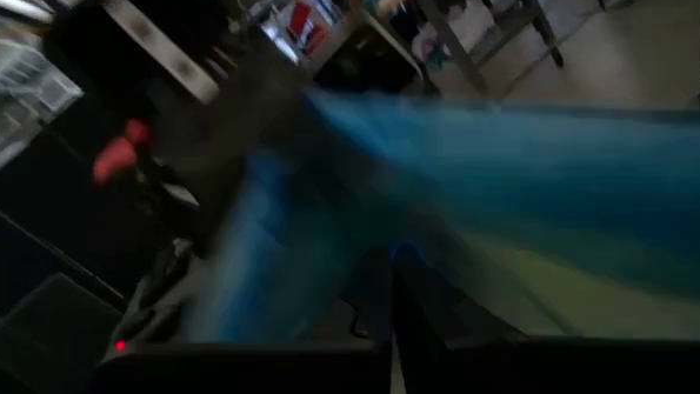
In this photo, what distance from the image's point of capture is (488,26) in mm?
2616

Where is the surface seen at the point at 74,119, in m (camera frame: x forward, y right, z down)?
(2.107, -1.533, -0.431)

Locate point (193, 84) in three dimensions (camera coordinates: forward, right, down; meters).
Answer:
(0.148, -0.061, -0.044)

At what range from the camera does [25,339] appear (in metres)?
1.834

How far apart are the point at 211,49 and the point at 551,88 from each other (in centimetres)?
256.6

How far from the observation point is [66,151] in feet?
6.911

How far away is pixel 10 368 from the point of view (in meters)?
1.772

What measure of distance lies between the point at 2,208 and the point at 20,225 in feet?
0.402

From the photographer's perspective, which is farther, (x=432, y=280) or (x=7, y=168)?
(x=7, y=168)

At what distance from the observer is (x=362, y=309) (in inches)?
2.64

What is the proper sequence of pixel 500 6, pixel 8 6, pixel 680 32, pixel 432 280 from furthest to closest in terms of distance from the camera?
pixel 500 6
pixel 8 6
pixel 680 32
pixel 432 280

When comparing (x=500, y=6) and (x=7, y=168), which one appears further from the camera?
(x=500, y=6)

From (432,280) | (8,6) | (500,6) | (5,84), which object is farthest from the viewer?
(5,84)

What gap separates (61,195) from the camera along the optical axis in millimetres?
2111

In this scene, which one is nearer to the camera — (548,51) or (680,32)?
(680,32)

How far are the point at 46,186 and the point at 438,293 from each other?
2645 mm

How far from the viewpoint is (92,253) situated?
2.153 metres

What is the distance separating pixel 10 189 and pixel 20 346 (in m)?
0.843

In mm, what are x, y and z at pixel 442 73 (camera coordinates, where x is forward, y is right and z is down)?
(3177, 778, -1032)

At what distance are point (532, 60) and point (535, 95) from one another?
1.765 ft

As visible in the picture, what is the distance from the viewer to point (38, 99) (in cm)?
403.6

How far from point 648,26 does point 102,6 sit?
2757 mm

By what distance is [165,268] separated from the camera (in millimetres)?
1065
